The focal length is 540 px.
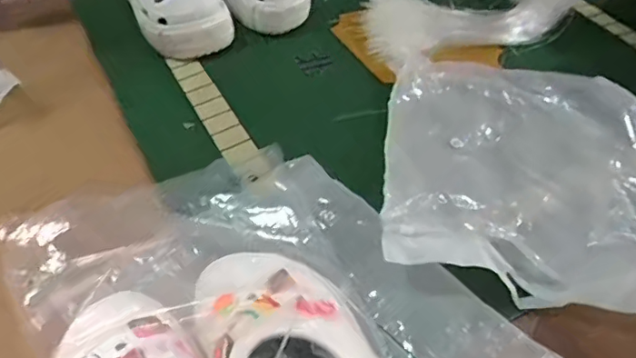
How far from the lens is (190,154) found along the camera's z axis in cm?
73.5

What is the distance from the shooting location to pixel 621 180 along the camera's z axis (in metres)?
0.57

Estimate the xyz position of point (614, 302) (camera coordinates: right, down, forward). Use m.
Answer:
(0.255, 0.106, 0.450)

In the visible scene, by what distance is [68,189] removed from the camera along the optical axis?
574 millimetres

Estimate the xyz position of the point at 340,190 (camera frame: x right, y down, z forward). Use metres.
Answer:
(0.024, 0.013, 0.562)

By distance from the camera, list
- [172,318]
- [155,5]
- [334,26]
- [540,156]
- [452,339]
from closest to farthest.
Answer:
[172,318] < [452,339] < [540,156] < [155,5] < [334,26]

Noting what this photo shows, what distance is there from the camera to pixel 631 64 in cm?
87.1

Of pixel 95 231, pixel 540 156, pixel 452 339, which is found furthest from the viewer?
pixel 540 156

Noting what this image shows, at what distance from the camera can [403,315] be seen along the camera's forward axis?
1.500ft

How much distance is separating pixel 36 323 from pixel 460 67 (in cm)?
58.7

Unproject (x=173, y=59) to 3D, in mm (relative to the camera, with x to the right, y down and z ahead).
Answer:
(-196, -160, 746)

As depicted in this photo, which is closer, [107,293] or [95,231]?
[107,293]

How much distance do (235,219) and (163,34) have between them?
0.34 m

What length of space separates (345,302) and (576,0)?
78.9cm

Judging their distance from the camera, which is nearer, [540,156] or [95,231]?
[95,231]

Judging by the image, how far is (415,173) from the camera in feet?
1.98

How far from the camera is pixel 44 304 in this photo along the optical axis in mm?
430

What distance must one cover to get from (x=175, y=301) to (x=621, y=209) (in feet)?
1.44

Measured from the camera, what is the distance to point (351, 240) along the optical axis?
20.22 inches

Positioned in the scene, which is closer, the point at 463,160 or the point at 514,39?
the point at 463,160

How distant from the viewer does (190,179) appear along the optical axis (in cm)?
55.4

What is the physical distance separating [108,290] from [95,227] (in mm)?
105

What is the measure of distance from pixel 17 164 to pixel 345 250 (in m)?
0.35
